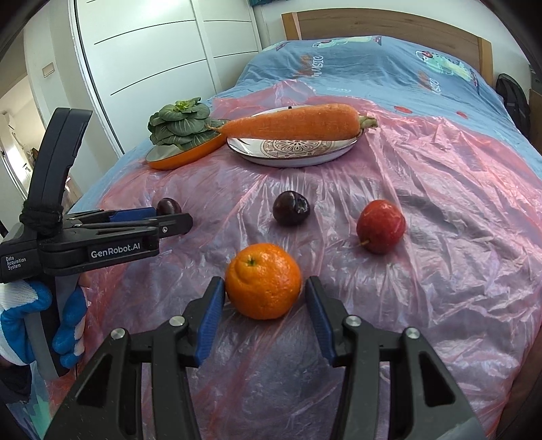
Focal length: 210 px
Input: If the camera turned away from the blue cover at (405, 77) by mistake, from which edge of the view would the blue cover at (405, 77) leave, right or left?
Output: right
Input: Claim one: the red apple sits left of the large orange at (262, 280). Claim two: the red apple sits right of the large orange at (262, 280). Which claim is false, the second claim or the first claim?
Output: the first claim
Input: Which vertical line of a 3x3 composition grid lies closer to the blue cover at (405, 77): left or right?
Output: right
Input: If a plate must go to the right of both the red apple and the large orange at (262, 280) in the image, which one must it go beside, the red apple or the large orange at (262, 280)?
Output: the red apple
